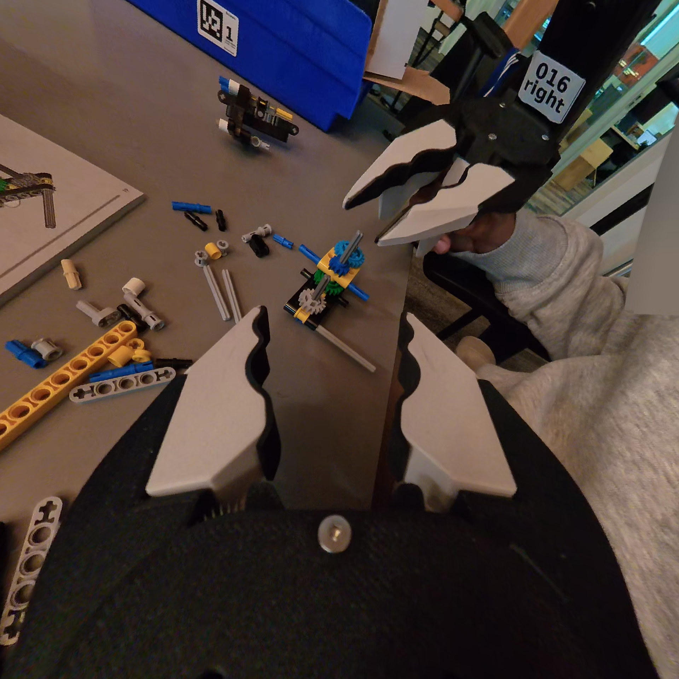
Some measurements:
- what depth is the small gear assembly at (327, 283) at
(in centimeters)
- Around 16.5 cm.
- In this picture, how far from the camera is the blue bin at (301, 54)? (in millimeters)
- 281 mm.
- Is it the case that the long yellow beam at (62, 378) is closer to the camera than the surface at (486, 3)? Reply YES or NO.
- YES
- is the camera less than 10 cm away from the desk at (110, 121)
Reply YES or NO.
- NO
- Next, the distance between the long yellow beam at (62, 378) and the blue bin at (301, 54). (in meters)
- Best guess: 0.347 m.
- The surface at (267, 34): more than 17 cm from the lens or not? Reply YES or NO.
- YES
